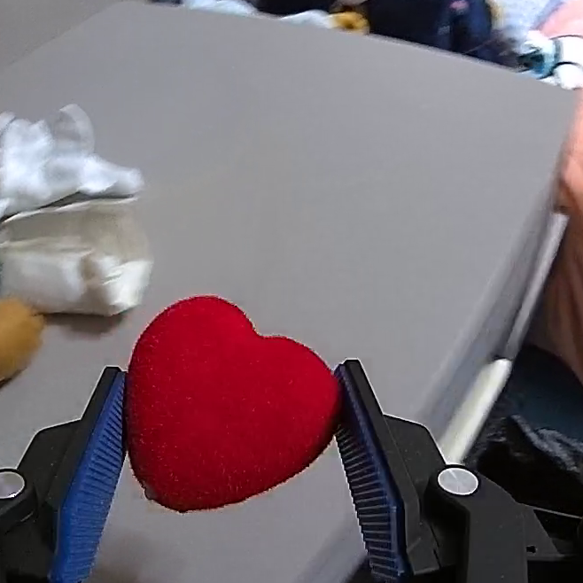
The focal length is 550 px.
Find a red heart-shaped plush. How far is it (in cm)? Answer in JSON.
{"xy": [229, 409], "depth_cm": 10.5}
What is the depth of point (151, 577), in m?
0.16
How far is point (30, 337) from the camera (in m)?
0.23
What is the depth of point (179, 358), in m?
0.11
